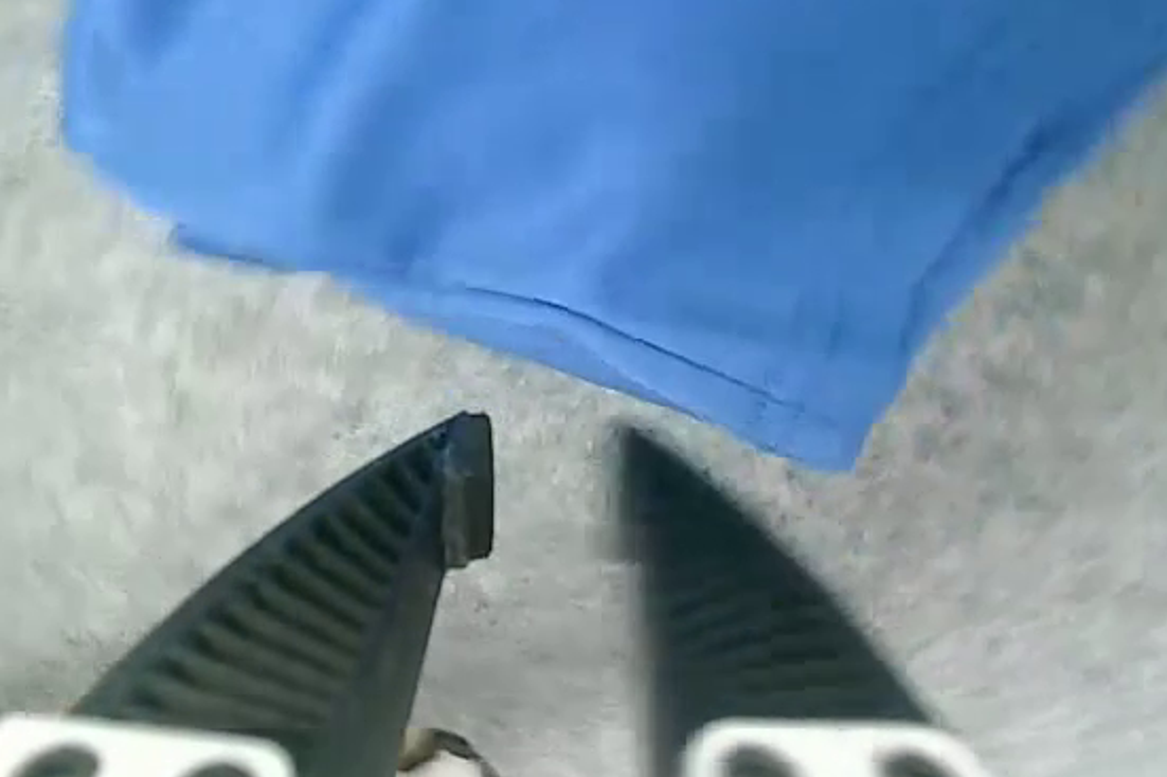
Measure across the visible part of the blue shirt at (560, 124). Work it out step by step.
Actual size ≈ 20.5 cm
Endpoints: (62, 124), (1110, 124)
Size in pixels = 1110 - 62 = 1048 px
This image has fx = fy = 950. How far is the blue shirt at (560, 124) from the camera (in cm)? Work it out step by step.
Depth = focal length · actual size / size in pixels = 950 · 20.5 / 1048 = 18.6 cm
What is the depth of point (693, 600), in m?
0.097
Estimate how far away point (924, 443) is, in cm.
21.8
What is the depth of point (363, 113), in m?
0.184
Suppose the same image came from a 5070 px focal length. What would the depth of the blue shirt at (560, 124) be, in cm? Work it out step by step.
Depth = focal length · actual size / size in pixels = 5070 · 20.5 / 1048 = 99.2 cm
